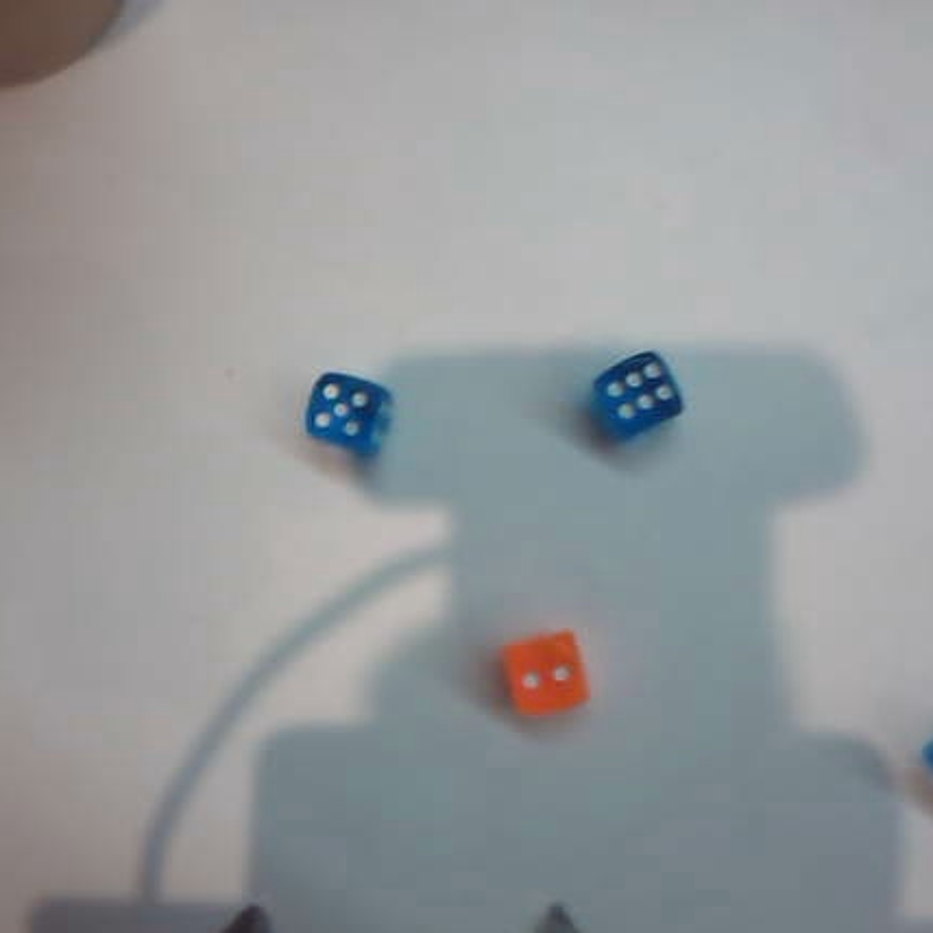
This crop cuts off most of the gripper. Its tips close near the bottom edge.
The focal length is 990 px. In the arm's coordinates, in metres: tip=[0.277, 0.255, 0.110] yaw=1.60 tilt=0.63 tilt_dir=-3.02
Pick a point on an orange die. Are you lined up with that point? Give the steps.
Orange die: pixel (546, 674)
Spot straight below the gripper: (480, 772)
Offset right in the image: about 0.012 m
Offset up in the image: about 0.018 m
Image right, in the arm's axes = (cos(yaw), sin(yaw)) = (cos(1.60), sin(1.60)) = (-0.029, 1.000)
Image up, in the arm's axes = (-sin(yaw), cos(yaw)) = (-1.000, -0.029)
Move = offset right * image right + offset up * image up = 0.012 * (-0.029, 1.000) + 0.018 * (-1.000, -0.029) = (-0.018, 0.011) m
Target = tip + move = (0.277, 0.255) + (-0.018, 0.011) = (0.259, 0.266) m
Distance to move = sqrt((-0.018)^2 + 0.011^2) = 0.021 m
Lined up (within 0.02 m)? 0.021 >= 0.02, so no
